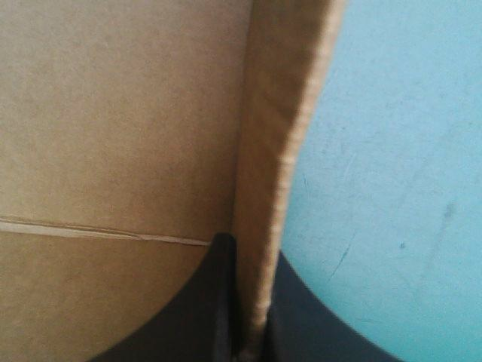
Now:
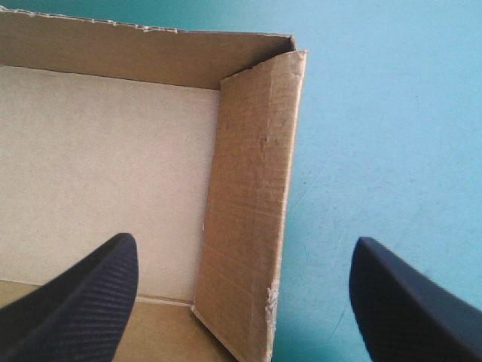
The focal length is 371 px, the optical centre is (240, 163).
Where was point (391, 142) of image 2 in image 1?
[419, 45]
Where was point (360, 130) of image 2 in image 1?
[381, 30]
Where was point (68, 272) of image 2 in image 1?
on the gripper
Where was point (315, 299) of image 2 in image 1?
[313, 235]
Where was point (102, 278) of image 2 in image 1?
on the gripper
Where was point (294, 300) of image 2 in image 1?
[289, 236]
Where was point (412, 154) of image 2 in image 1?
[444, 62]
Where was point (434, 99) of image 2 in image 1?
out of view
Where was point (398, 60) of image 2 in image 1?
out of view
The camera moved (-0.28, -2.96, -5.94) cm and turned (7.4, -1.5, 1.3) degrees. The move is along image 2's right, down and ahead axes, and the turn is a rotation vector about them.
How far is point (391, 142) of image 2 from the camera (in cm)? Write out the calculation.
In image 1: (419, 45)
Lens distortion: small
Without the rotation = (419, 45) rotated by (-7.4, 1.5, -1.3) degrees = (423, 91)
Shift in y = 91 - 142 = -51 px
Pixels from centre = 91 - 163 = -72 px
Depth = (focal length * move down - pixels from centre * move ahead) / shift = (371 * (-2.96) - (-72) * (-5.94)) / (-51) = (-1098.16 - 427.68) / (-51) = -1525.84 / (-51) = 29.9 cm
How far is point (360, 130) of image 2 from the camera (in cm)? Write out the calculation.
In image 1: (381, 30)
Lens distortion: small
Without the rotation = (381, 30) rotated by (-7.4, 1.5, -1.3) degrees = (384, 78)
Shift in y = 78 - 130 = -52 px
Pixels from centre = 78 - 163 = -85 px
Depth = (focal length * move down - pixels from centre * move ahead) / shift = (371 * (-2.96) - (-85) * (-5.94)) / (-52) = (-1098.16 - 504.9) / (-52) = -1603.06 / (-52) = 30.8 cm
